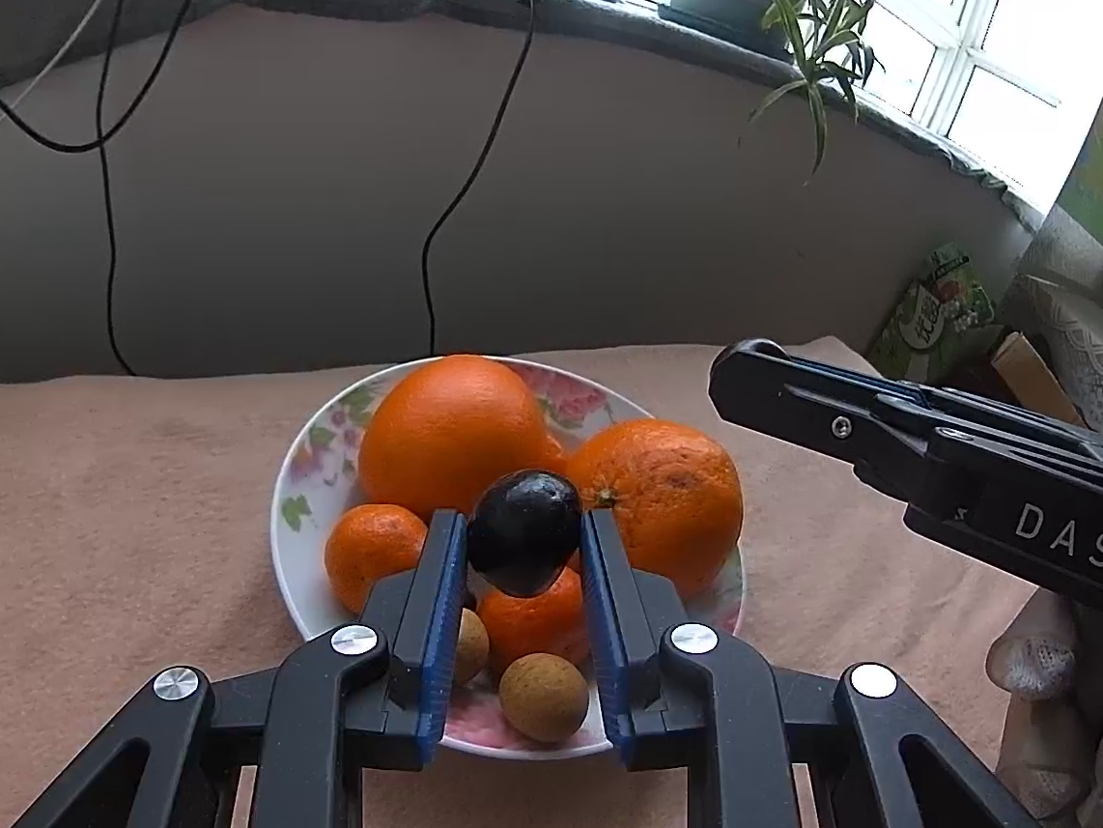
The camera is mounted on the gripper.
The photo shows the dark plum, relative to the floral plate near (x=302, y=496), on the right.
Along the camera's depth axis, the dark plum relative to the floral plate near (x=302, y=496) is closer.
